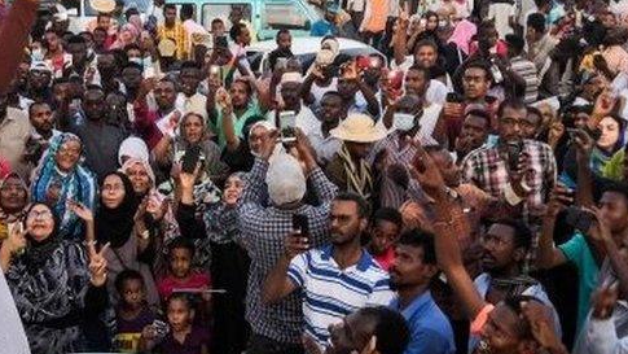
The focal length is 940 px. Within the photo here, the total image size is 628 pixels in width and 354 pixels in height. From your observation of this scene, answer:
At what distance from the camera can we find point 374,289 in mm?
4154

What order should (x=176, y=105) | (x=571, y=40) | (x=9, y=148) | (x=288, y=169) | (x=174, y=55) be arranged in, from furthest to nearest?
(x=174, y=55)
(x=571, y=40)
(x=176, y=105)
(x=9, y=148)
(x=288, y=169)

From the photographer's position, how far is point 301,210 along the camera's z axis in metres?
4.75

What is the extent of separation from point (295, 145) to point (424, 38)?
468 centimetres

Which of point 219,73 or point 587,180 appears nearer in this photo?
point 587,180

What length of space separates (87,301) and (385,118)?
116 inches

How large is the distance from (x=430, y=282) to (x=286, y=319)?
0.72 meters

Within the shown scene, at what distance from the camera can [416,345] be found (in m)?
3.69

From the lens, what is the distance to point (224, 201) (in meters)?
5.44

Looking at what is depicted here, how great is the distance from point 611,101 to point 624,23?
5018 mm

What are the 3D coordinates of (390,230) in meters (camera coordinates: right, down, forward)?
(0.38, 0.26, 4.73)

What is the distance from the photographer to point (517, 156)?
5788mm

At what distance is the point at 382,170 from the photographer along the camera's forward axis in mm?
5981

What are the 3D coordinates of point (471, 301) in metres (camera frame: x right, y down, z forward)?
(0.65, 0.51, 3.90)

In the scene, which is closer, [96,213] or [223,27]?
[96,213]

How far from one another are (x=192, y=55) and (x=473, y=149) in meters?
6.22

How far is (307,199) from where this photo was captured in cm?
495

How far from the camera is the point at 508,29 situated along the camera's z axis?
1449 centimetres

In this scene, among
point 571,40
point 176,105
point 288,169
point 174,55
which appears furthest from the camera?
point 174,55

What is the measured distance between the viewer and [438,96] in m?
8.23

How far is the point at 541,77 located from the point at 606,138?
3.87m

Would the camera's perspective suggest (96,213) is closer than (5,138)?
Yes

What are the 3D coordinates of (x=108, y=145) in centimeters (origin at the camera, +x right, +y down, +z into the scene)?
(-151, -23, 686)
